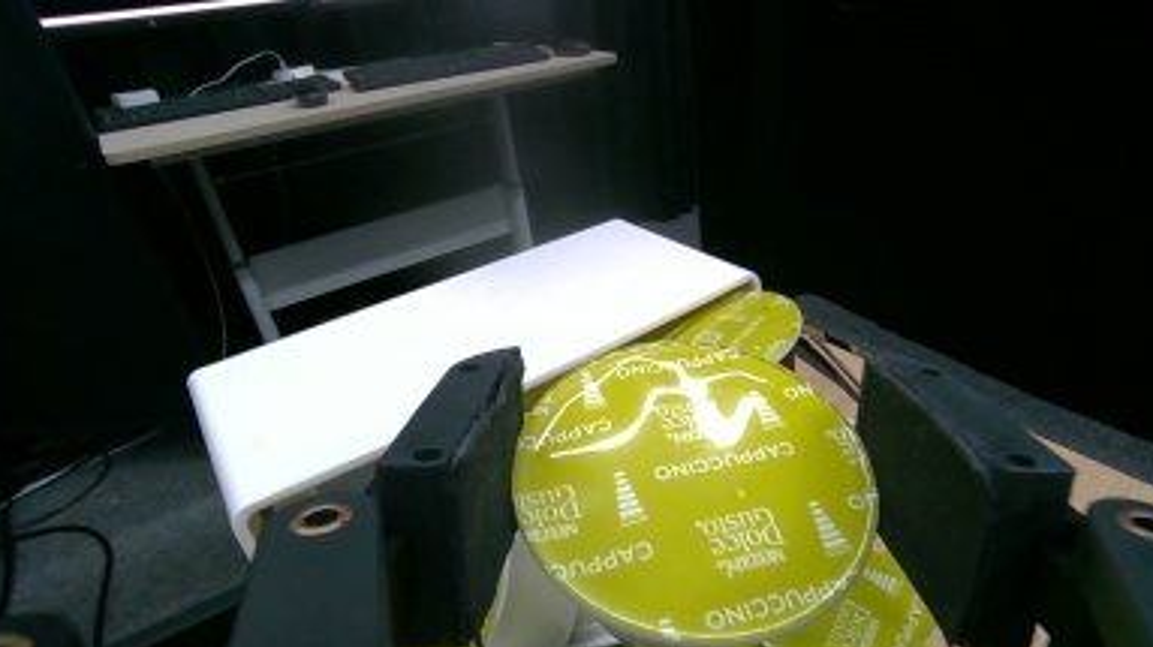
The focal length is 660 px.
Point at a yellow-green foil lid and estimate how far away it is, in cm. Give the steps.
Pixel: (693, 489)
Endpoints: (516, 499), (874, 499)
Span in the image = 874 - 516 = 358 px
Real span ≈ 4.7 cm
Depth = focal length × real span / span in the image = 660 × 4.7 / 358 = 8.7 cm
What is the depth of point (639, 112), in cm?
221.9
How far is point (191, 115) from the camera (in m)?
1.188
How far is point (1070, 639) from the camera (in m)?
0.066
